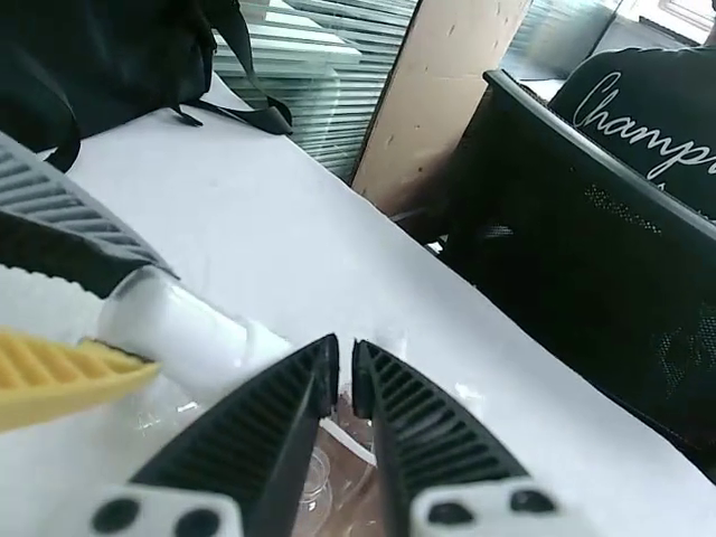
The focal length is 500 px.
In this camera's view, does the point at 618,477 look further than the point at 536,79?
No

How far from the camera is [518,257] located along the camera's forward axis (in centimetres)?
60.5

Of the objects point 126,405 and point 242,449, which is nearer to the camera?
point 242,449

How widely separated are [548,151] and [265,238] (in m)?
0.289

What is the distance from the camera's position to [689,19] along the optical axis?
205.1 centimetres

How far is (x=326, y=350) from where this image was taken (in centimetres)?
13.5

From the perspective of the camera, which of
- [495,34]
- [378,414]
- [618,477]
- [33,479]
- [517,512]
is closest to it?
[517,512]

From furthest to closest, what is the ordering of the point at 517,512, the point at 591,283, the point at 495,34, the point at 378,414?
1. the point at 495,34
2. the point at 591,283
3. the point at 378,414
4. the point at 517,512

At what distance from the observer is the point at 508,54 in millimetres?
1488

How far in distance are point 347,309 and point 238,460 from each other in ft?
1.209

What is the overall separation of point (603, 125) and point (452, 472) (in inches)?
33.58

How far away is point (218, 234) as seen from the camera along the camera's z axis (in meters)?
0.473

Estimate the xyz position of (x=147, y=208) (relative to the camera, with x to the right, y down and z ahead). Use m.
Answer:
(-0.202, -0.055, 0.464)

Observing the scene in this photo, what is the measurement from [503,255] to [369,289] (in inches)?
8.50

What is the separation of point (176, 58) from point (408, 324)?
0.410 meters

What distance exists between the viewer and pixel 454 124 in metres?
1.462

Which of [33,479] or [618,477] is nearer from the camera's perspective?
[33,479]

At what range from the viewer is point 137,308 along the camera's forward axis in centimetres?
10.6

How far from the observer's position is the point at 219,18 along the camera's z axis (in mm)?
613

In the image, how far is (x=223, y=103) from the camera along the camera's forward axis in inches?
26.60

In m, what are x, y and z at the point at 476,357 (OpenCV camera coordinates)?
(0.100, 0.082, 0.468)

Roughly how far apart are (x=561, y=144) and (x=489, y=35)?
0.942 meters

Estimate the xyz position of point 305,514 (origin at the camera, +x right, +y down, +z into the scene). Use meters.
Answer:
(-0.037, 0.148, 0.306)
